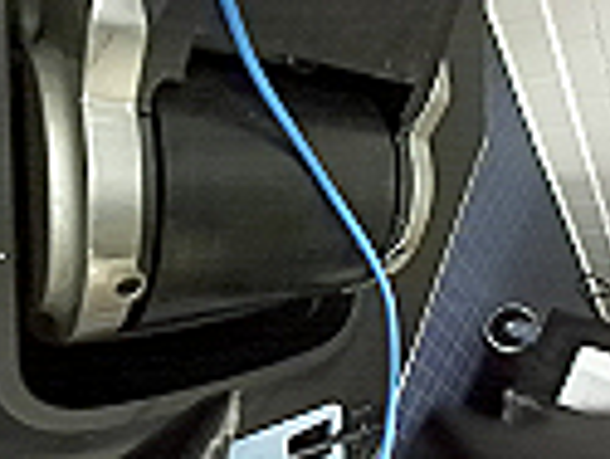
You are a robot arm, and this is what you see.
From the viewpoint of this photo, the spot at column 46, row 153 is 13.2 cm away.
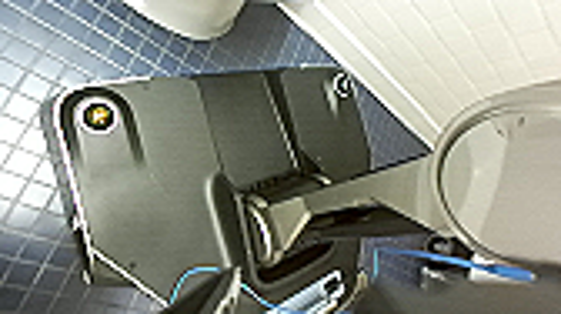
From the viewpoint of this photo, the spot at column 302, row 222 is 43.5 cm away.
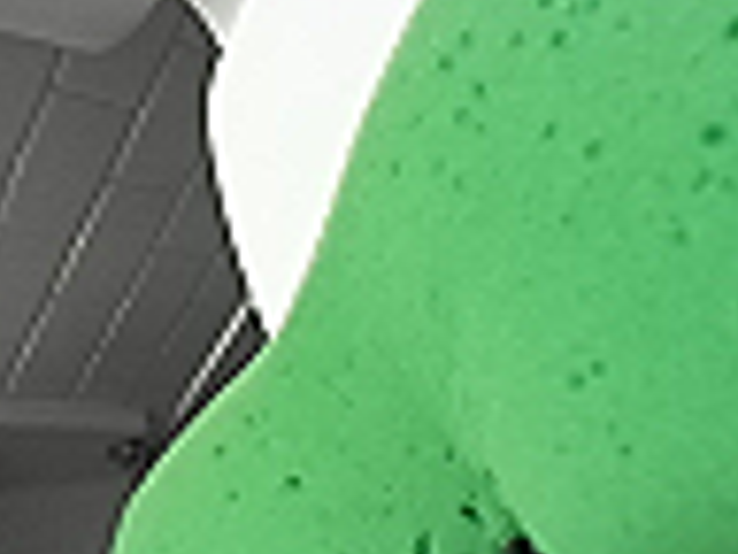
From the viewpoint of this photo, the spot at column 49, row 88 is 60.0 cm away.
